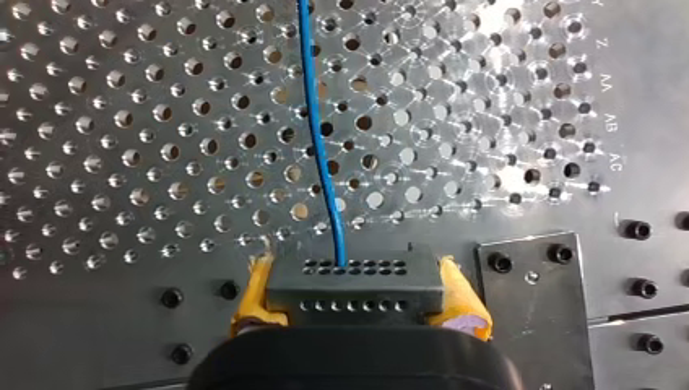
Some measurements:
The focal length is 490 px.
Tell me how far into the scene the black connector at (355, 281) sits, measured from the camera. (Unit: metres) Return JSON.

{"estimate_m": 0.112}

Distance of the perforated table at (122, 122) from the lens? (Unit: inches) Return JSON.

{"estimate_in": 9.9}

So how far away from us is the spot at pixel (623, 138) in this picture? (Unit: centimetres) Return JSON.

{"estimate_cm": 24.8}

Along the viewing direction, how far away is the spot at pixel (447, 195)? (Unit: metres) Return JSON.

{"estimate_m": 0.251}

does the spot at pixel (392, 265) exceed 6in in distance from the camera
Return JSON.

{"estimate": false}

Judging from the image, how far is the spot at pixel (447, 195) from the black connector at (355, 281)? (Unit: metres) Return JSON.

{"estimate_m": 0.149}

